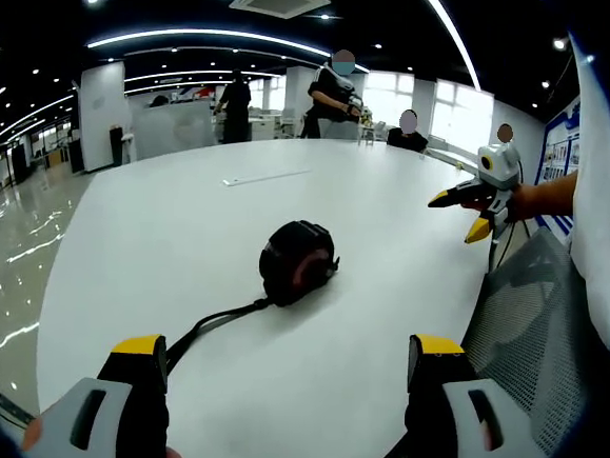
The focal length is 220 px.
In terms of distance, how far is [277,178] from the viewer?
0.62m

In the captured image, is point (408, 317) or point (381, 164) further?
point (381, 164)

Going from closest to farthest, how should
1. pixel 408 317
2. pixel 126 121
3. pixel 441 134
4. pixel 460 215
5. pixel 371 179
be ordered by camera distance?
pixel 408 317
pixel 460 215
pixel 371 179
pixel 126 121
pixel 441 134

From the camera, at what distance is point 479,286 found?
11.39 inches

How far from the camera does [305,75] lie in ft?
16.27

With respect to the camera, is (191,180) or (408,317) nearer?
(408,317)

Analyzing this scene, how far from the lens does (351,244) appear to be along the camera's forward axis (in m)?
0.36

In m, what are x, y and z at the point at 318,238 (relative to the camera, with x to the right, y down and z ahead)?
(0.014, 0.009, 0.223)

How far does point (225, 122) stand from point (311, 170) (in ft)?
7.08

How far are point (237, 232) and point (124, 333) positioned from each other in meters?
0.24

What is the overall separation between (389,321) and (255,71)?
702.1cm

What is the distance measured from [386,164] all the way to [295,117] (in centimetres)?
492.6

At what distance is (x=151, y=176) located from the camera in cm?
59.8

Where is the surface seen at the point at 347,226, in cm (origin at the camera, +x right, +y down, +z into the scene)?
(8.0, -0.4, 41.8)

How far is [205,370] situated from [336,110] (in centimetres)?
171.7

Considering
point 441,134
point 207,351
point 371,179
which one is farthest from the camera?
point 441,134

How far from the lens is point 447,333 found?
0.21 m

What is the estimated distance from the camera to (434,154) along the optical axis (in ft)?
7.64

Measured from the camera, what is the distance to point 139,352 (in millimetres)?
70

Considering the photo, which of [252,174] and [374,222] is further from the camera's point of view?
[252,174]

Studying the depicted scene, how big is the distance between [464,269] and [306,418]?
0.36 metres

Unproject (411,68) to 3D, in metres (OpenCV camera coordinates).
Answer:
(2.693, -4.016, 4.020)

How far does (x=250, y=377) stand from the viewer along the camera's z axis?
6.41 inches
